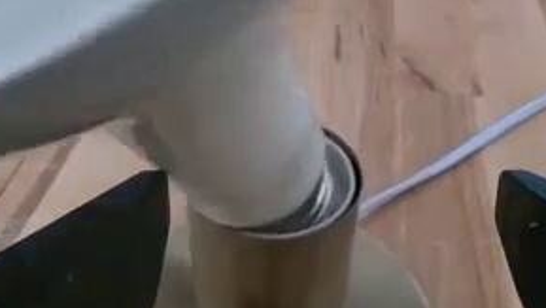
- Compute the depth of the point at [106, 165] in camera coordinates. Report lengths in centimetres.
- 25.6 cm
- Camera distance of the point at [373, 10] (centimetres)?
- 36.0 cm
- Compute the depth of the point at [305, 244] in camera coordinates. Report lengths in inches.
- 5.5 in
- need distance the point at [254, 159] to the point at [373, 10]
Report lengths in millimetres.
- 273 mm
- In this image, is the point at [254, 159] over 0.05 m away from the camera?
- yes
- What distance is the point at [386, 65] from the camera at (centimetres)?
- 31.6 cm
